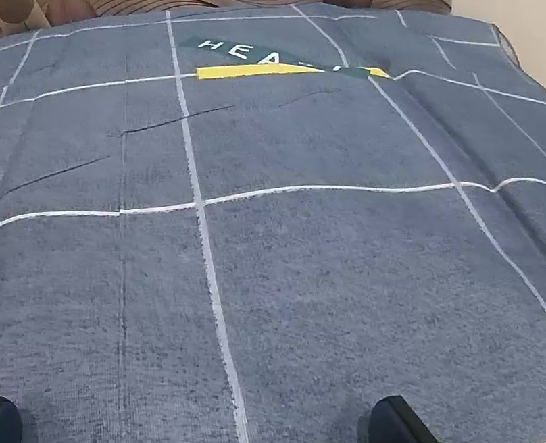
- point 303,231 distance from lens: 16.2 cm
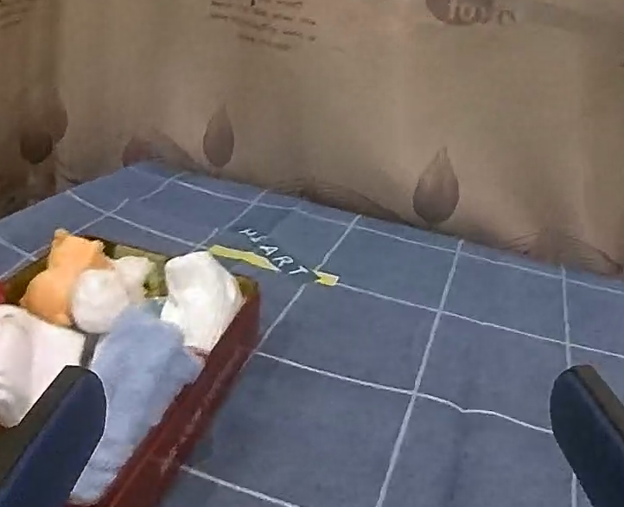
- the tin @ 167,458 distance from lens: 27.1 cm
